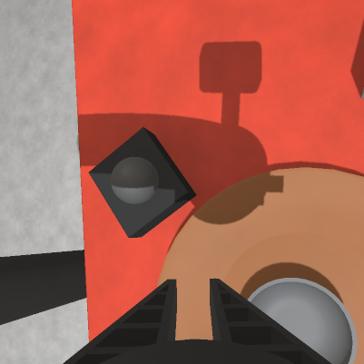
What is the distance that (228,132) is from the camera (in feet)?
1.070

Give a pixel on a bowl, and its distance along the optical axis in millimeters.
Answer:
[310,317], 275 millimeters

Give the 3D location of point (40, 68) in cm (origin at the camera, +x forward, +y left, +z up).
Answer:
(146.5, 58.1, 46.4)

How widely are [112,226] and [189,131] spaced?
122 mm

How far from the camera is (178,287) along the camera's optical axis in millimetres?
304

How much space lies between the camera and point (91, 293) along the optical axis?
1.142 feet

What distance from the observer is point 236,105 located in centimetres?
32.7

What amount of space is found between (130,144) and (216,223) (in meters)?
0.108

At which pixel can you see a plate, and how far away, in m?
(359,261), 0.273 m

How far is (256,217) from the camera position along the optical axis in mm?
297

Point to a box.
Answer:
[166, 193]

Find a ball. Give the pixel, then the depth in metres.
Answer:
(134,180), 0.276 metres

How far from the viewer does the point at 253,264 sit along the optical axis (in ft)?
0.980

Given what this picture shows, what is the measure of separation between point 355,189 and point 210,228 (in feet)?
0.396

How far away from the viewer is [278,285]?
0.274 m

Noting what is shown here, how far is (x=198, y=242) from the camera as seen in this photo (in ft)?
0.998

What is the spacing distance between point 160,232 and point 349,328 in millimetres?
177

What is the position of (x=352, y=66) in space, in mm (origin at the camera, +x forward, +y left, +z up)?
(299, -146, 98)
